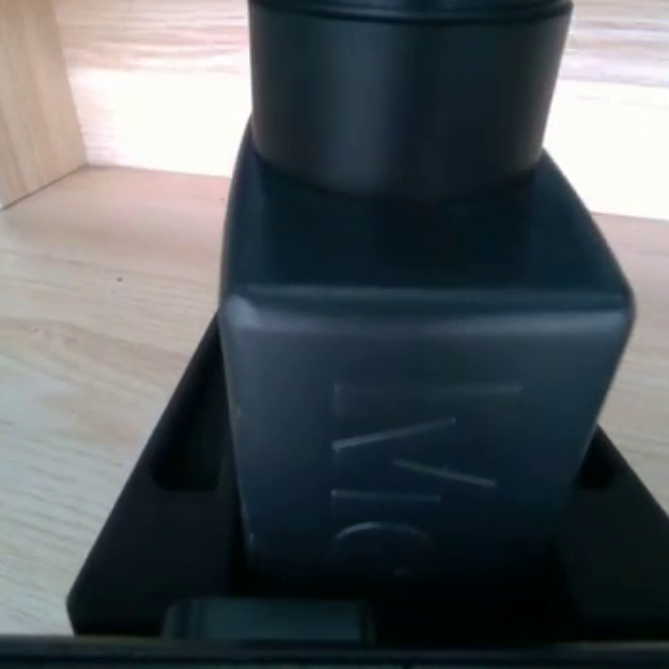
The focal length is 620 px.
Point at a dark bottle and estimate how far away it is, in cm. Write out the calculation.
Location: (426, 312)
Endpoints: (222, 291), (630, 291)
Size in the image = 630 - 222 = 408 px
Physical size ≈ 3.7 cm
Depth = focal length × physical size / size in the image = 620 × 3.7 / 408 = 5.6 cm
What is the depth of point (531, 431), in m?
0.060
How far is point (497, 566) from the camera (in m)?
0.072
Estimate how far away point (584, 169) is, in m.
0.381
